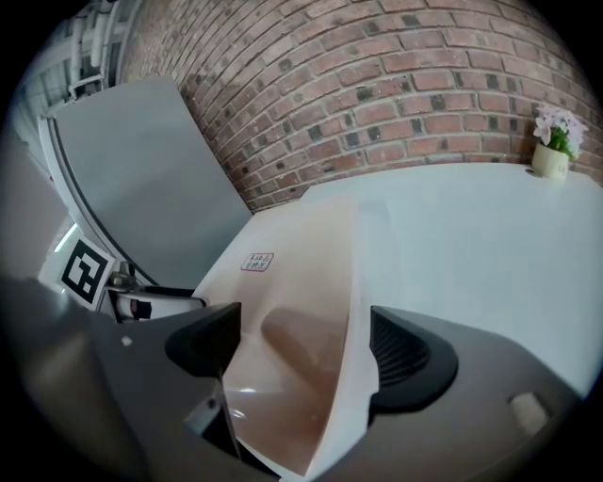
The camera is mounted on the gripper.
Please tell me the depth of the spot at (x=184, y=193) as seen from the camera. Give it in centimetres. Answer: It's about 40.0cm away.
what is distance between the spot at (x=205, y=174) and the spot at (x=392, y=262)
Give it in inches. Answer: It's about 25.5in.
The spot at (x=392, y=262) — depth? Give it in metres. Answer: Approximately 0.181m.
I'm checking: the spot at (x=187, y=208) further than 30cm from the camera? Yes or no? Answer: Yes.
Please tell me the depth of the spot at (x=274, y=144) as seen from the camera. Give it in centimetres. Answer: Roughly 44.9cm from the viewpoint.
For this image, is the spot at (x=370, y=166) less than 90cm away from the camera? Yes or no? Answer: Yes.
